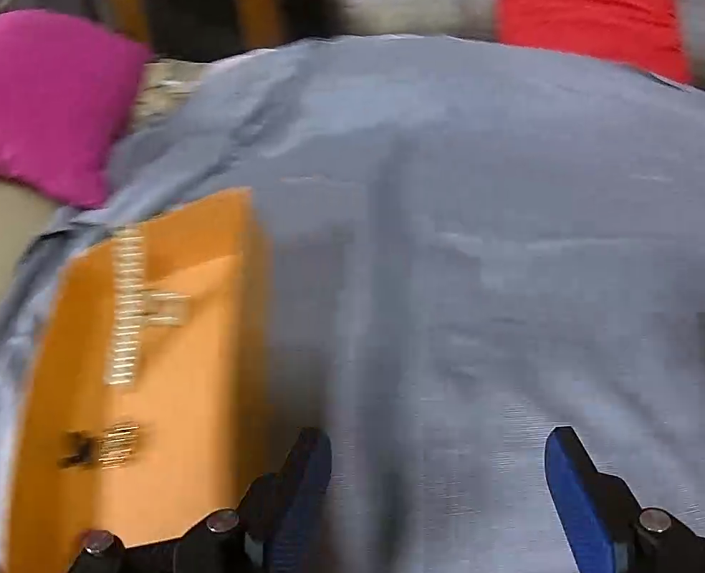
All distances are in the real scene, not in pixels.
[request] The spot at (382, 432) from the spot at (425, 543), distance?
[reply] 6.7 centimetres
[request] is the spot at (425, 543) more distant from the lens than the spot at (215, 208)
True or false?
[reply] false
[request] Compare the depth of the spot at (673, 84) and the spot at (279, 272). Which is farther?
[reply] the spot at (673, 84)
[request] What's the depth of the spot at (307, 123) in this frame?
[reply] 59.8 centimetres
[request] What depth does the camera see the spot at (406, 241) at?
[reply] 36.1 centimetres
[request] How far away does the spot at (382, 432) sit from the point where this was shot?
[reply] 23.7 centimetres
